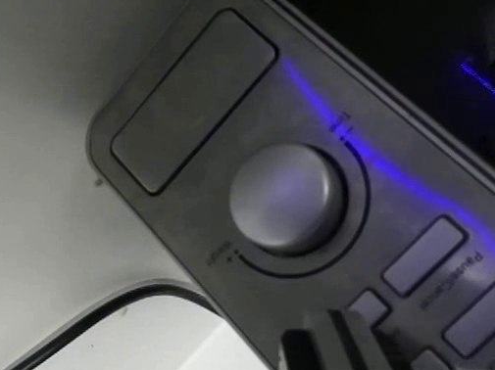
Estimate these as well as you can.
Would you mind estimating how wide the round knob is, in mm? Tell me briefly.

To grasp the round knob, the gripper must open about 31 mm.

Give an estimate of the overall length of the large rectangular button at <227, 57>. Give it in mm. Tell me briefly.

The estimate for the length of the large rectangular button at <227, 57> is 59 mm.

Tell me how far into the scene the large rectangular button at <227, 57> sits, measured from the camera. Give it in mm. Tell me briefly.

In this image, the depth of the large rectangular button at <227, 57> is roughly 207 mm.

